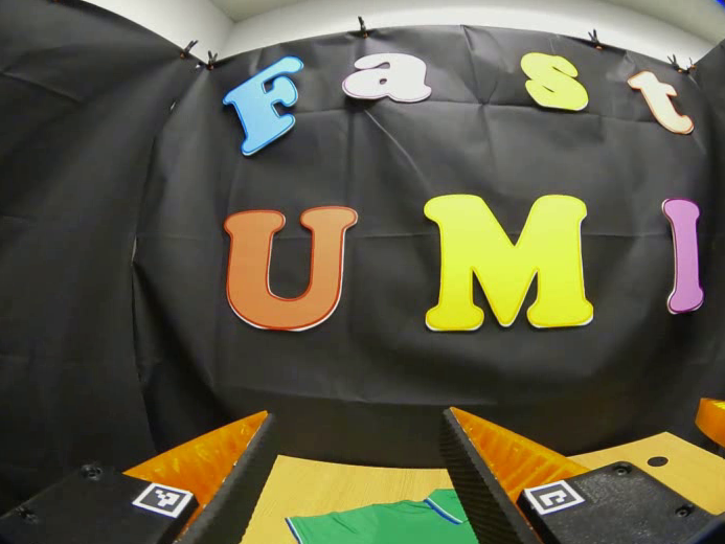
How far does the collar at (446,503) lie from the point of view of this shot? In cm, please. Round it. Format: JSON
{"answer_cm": 42}
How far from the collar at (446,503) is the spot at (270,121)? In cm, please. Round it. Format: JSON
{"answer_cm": 105}
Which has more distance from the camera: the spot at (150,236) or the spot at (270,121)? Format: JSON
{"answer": "spot at (270,121)"}
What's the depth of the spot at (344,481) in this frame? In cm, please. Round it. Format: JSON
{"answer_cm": 52}
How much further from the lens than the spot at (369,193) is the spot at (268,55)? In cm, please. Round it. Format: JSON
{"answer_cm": 16}
